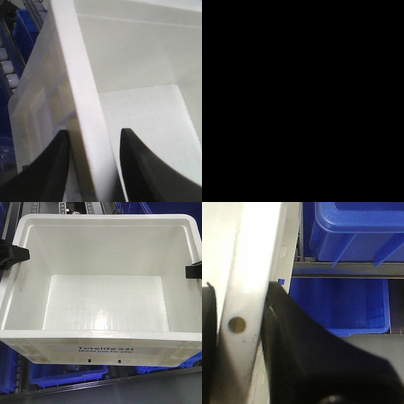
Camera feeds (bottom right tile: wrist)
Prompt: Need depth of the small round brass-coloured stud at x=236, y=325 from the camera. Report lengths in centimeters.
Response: ~10.3 centimeters

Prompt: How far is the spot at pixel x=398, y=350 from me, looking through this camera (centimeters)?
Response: ~113.3 centimeters

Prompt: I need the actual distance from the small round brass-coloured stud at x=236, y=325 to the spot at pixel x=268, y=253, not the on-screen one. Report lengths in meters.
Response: ~0.029 meters

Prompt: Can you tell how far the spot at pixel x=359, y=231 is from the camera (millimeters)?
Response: ~292 millimeters

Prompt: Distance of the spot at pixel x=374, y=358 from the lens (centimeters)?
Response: ~6.8 centimeters

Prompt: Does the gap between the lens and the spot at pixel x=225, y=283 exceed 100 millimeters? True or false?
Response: true

